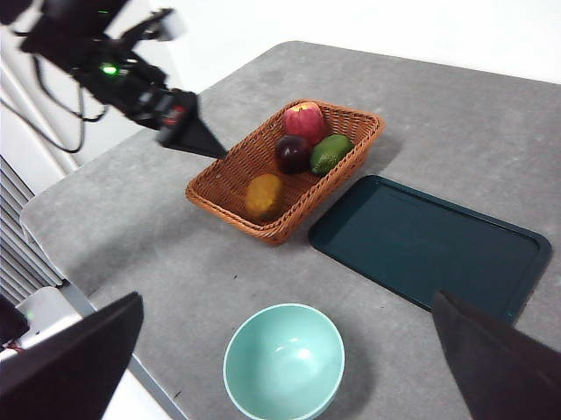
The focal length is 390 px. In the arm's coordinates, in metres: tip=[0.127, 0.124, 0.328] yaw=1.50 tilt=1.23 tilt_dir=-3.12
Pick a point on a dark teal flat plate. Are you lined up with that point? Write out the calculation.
Dark teal flat plate: at (429, 245)
Spot straight below the gripper: below the image
Gap right in the image ≈ 0.117 m
Gap up in the image ≈ 0.277 m
Image right, in the arm's axes = (cos(yaw), sin(yaw)) = (cos(1.50), sin(1.50)) = (0.071, 0.997)
Image up, in the arm's axes = (-sin(yaw), cos(yaw)) = (-0.997, 0.071)
Move = gap right × image right + gap up × image up = 0.117 × (0.071, 0.997) + 0.277 × (-0.997, 0.071) = (-0.268, 0.136) m
New position = tip + move = (0.127, 0.124) + (-0.268, 0.136) = (-0.141, 0.260) m
Distance to move = √((-0.268)² + 0.136²) = 0.301 m
Lined up (within 0.02 m)? 0.301 ≥ 0.02, so no
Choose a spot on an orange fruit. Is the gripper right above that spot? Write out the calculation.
Orange fruit: at (263, 197)
Spot straight below the gripper: below the image
Gap right in the image ≈ -0.090 m
Gap up in the image ≈ 0.352 m
Image right, in the arm's axes = (cos(yaw), sin(yaw)) = (cos(1.50), sin(1.50)) = (0.071, 0.997)
Image up, in the arm's axes = (-sin(yaw), cos(yaw)) = (-0.997, 0.071)
Move = gap right × image right + gap up × image up = -0.090 × (0.071, 0.997) + 0.352 × (-0.997, 0.071) = (-0.357, -0.065) m
New position = tip + move = (0.127, 0.124) + (-0.357, -0.065) = (-0.230, 0.059) m
Distance to move = √((-0.357)² + (-0.065)²) = 0.363 m
Lined up (within 0.02 m)? 0.363 ≥ 0.02, so no
